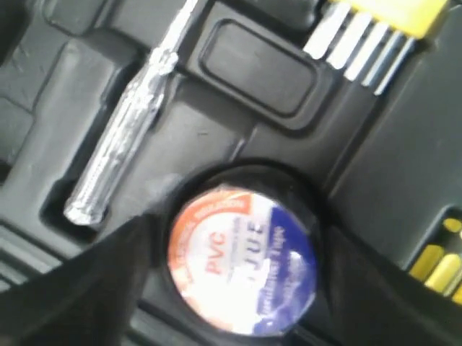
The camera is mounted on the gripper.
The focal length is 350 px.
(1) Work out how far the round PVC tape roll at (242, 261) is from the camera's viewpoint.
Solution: Somewhere near 10.8 cm.
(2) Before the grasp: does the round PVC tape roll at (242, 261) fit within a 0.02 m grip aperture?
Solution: no
